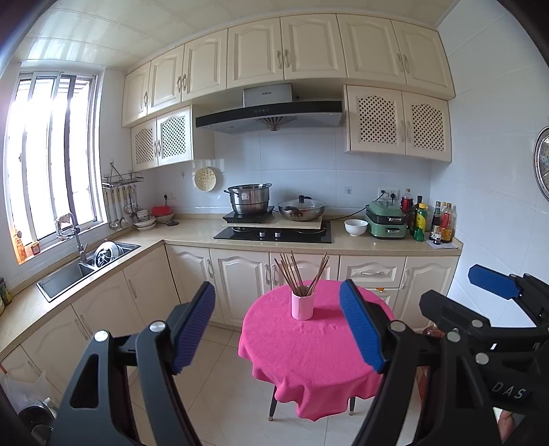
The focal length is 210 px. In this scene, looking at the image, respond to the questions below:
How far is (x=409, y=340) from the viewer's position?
0.06m

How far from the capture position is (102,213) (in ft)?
4.39

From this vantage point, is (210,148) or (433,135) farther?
(210,148)

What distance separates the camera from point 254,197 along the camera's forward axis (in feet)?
4.48

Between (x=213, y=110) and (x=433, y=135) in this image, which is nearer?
(x=433, y=135)

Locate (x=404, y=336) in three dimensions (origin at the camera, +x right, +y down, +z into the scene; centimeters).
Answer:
(5.2, 4.4, 6.7)

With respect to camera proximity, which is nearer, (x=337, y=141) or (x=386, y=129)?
(x=386, y=129)

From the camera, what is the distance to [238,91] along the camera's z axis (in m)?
1.15

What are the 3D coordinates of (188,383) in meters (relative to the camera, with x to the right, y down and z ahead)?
(-0.579, 1.006, 1.022)

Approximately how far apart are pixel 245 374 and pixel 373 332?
142.0 centimetres

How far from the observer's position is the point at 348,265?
113.7 centimetres

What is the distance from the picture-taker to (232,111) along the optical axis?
1.08 meters

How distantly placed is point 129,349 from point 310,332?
2.257 ft

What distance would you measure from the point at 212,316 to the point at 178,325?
1.65 meters

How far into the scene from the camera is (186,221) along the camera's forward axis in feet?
5.92

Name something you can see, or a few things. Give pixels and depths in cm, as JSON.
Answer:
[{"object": "chopstick cup", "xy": [302, 304], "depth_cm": 70.2}]

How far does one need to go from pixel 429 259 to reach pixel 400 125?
0.84 m

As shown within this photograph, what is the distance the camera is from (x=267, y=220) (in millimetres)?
1420
